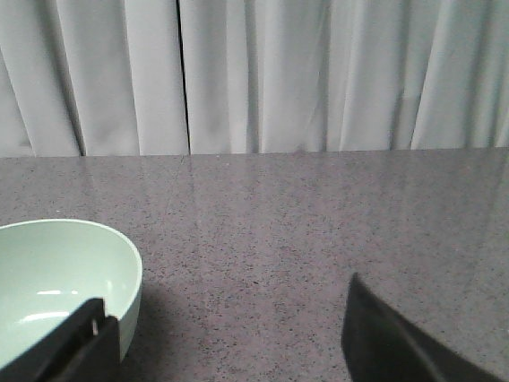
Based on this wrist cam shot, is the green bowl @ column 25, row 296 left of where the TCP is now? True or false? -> true
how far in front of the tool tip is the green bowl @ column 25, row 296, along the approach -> That'd be 27 cm.
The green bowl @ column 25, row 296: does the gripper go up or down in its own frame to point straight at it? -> Shift down.
